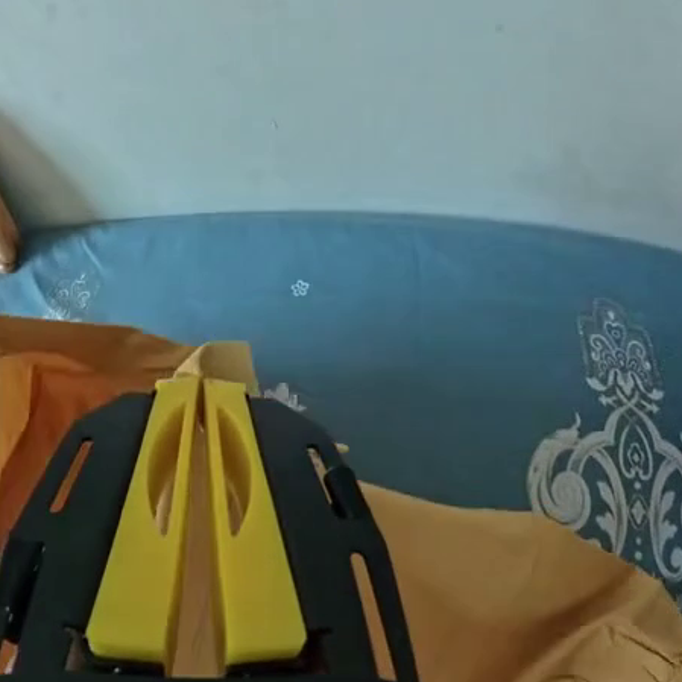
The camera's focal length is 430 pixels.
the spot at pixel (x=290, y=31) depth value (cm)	47
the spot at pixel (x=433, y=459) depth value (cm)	46
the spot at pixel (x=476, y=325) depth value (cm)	54
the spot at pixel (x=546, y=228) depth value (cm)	63
